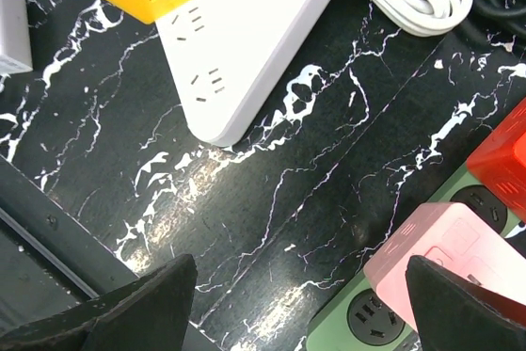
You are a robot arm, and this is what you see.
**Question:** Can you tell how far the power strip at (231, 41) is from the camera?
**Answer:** 227 millimeters

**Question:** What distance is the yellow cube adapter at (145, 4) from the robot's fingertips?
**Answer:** 190 millimeters

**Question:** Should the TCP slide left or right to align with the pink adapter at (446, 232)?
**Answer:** Right

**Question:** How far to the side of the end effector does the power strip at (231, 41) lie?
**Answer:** Left by 43 millimeters

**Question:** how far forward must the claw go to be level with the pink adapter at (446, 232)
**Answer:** 21 millimeters

